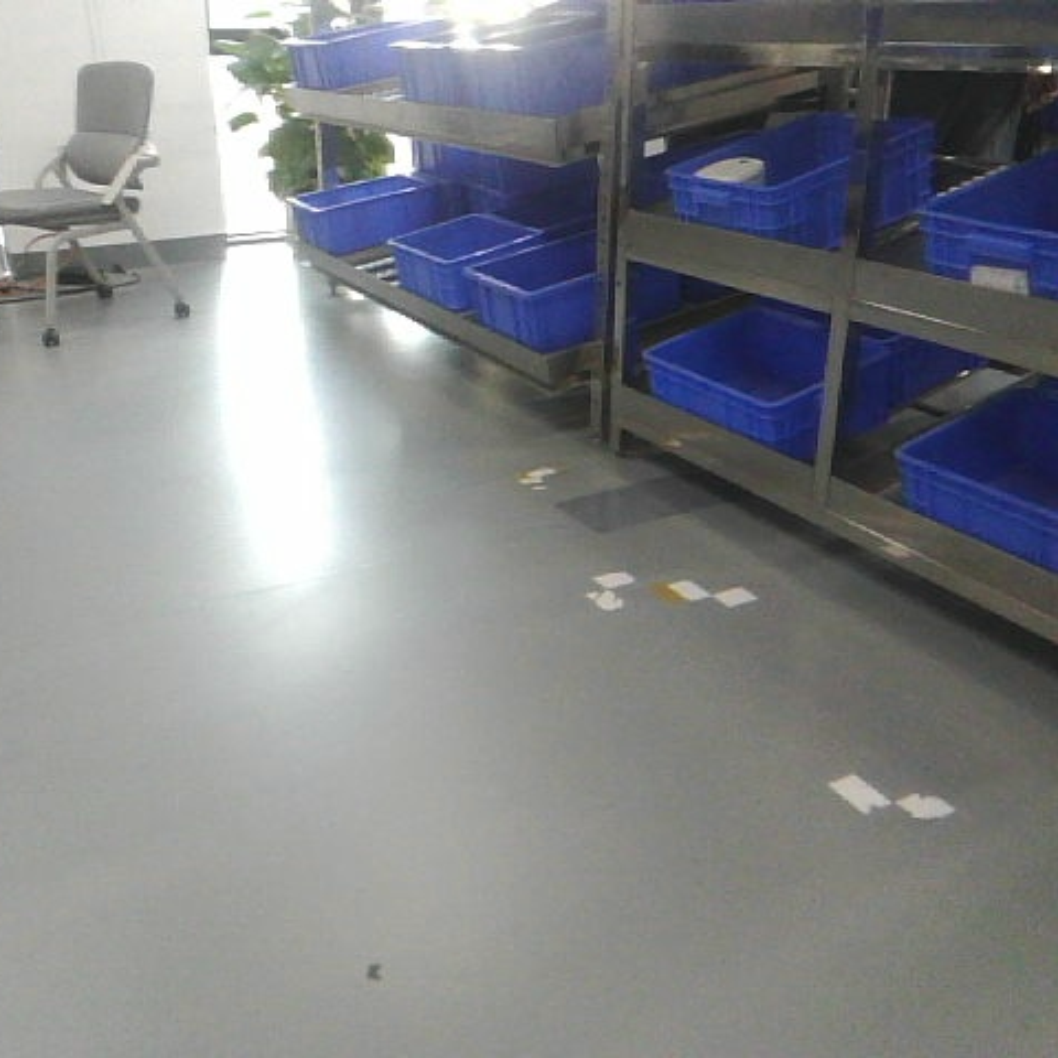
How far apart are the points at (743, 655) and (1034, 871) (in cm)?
60.0
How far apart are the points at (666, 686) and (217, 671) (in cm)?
73.9
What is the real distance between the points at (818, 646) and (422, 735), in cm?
70.2
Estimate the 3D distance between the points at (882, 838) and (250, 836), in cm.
82.1
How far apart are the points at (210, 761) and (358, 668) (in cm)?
31.7
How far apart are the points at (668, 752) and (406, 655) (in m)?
0.512
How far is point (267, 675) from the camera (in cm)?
179.5
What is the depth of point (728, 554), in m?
2.130
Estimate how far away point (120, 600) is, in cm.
201.5
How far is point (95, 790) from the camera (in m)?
1.539
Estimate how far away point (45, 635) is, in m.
1.980
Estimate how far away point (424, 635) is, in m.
1.922
